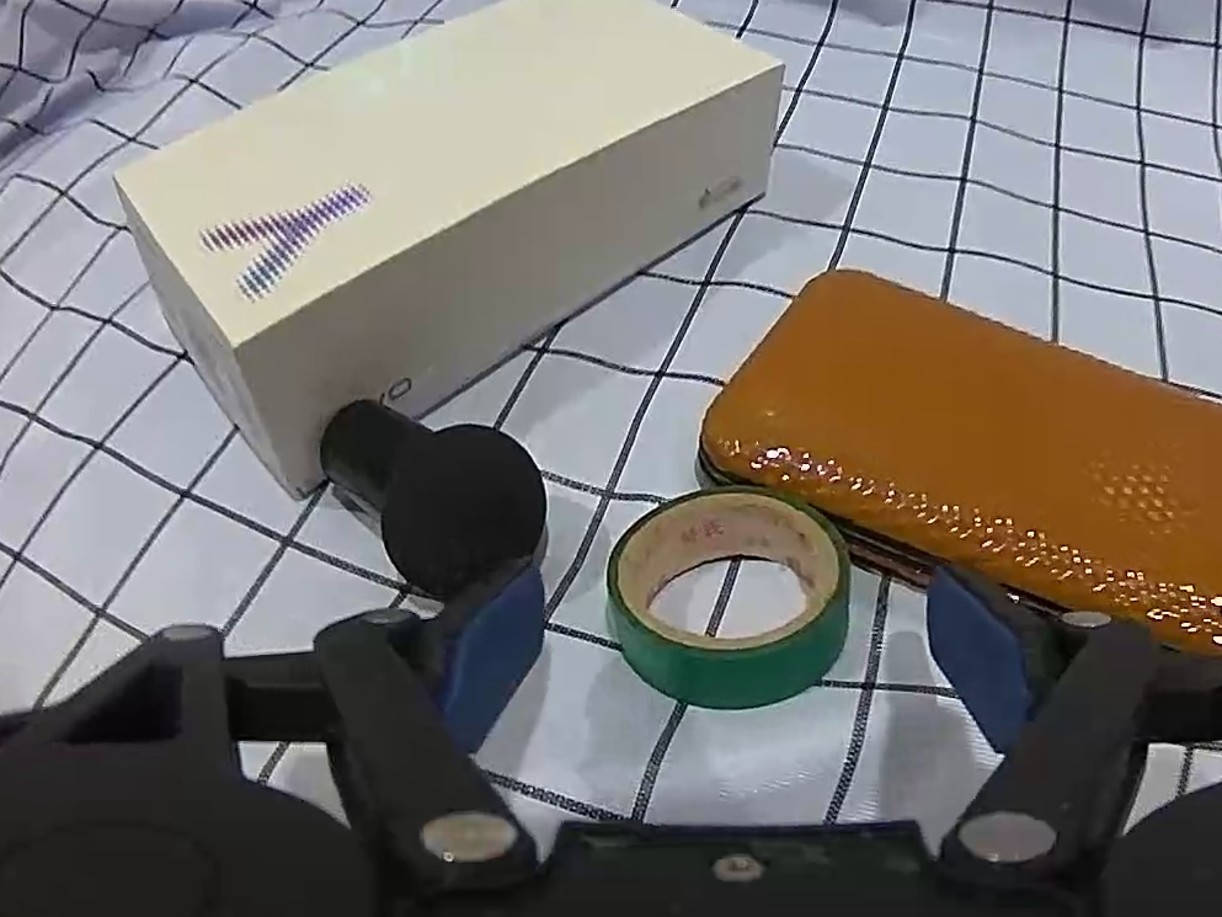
Q: To bring the green tape roll to the white box at (395, 219), is the motion to the right or to the left in the image?
A: left
Q: To get to the orange case at (955, 436) in this view, which way must the white box at (395, 219) slide, left or right?
A: right
Q: In the image, does the orange case at (955, 436) appear up or down from the white box at (395, 219)?
A: down
Q: Judging by the image, which way, down or up, should the orange case at (955, 436) go to reach the green tape roll?
A: down
Q: Would the robot find the green tape roll too wide for its fingers, which open to 5.9 cm?
A: no
